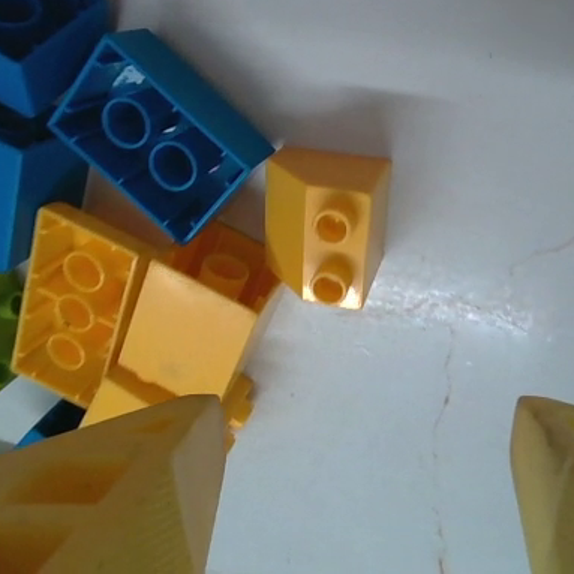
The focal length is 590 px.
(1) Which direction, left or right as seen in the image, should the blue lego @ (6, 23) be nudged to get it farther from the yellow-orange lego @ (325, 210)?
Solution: left
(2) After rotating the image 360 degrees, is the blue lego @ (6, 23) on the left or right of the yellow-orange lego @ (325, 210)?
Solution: left
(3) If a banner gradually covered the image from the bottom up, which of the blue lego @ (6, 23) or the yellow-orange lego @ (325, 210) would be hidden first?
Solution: the yellow-orange lego
